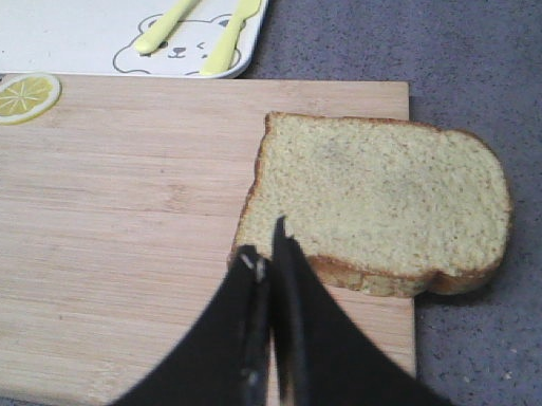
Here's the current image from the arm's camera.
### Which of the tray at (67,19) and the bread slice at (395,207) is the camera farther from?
The tray is further away.

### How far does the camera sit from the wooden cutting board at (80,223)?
It's about 319 mm away.

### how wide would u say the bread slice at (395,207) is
137 mm

